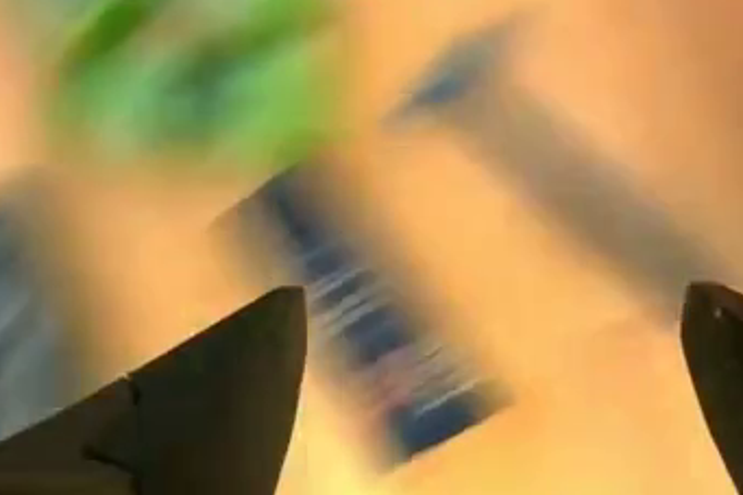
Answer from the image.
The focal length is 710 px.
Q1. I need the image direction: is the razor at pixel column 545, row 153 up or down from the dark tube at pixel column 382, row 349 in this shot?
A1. Up.

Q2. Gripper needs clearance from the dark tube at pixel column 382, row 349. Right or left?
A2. Right.

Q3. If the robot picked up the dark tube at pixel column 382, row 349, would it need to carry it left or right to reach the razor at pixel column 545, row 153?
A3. Right.

